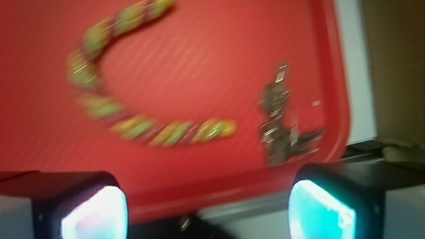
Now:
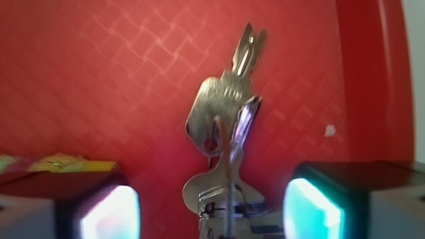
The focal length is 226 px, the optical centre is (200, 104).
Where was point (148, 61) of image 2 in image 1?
[239, 77]
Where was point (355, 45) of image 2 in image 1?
[324, 66]
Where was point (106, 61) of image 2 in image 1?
[221, 78]
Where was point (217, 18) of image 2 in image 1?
[266, 58]
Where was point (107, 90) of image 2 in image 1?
[222, 91]
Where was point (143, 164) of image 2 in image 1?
[239, 122]
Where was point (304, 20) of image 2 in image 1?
[302, 56]
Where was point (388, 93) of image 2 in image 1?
[338, 85]
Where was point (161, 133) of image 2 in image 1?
[246, 108]
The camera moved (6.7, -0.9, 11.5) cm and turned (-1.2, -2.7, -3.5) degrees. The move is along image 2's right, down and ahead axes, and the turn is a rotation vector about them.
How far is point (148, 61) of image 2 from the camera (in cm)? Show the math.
Same point in image 1: (239, 77)
Lens distortion: small
With the camera's turn undone = (239, 77) rotated by (1.2, 2.7, 3.5) degrees = (252, 75)
Shift in x = 252 - 148 = 104 px
Pixels from centre = 252 - 200 = 52 px
Depth = (focal length * move right - pixels from centre * move ahead) / shift = (226 * 6.7 - 52 * 11.5) / 104 = (1514.2 - 598) / 104 = 916.2 / 104 = 8.8 cm
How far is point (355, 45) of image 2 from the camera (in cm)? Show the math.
Same point in image 1: (324, 66)
Lens distortion: too large to triangulate
Depth by eye ≈ 8.4 cm
